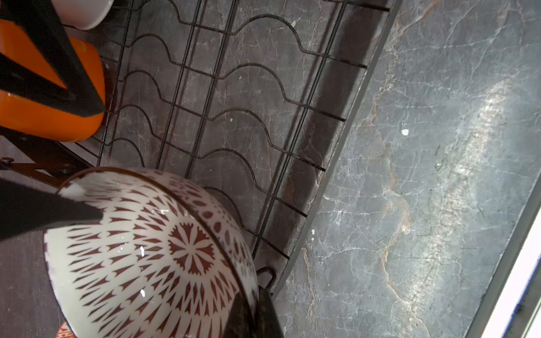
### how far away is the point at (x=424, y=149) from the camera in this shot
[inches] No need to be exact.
7

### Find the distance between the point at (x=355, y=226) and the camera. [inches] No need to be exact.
7

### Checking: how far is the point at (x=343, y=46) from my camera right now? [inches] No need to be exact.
7

